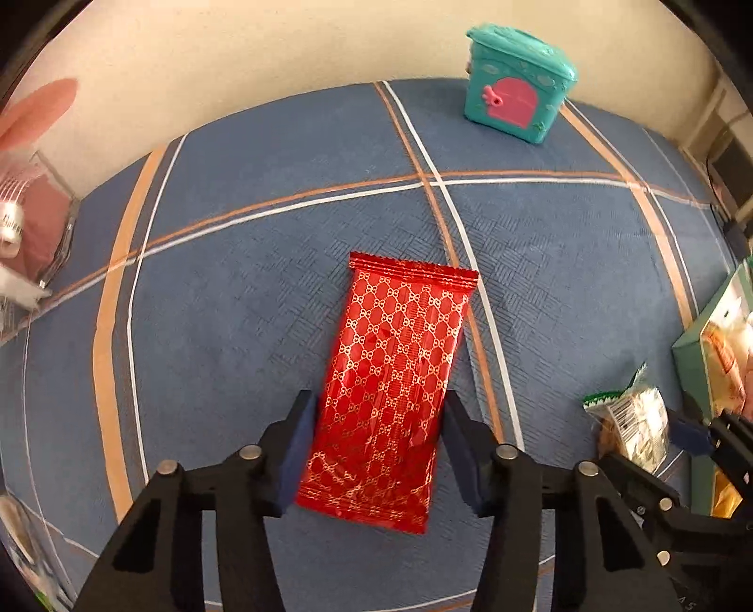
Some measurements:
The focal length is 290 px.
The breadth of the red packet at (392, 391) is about 4 centimetres.
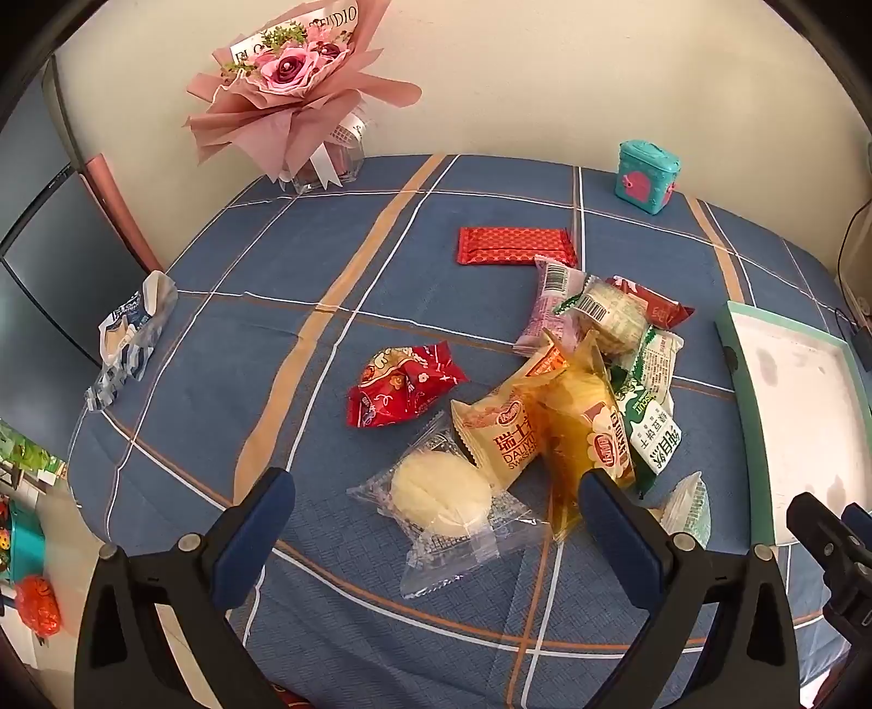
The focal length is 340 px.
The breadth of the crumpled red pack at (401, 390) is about 5 centimetres.
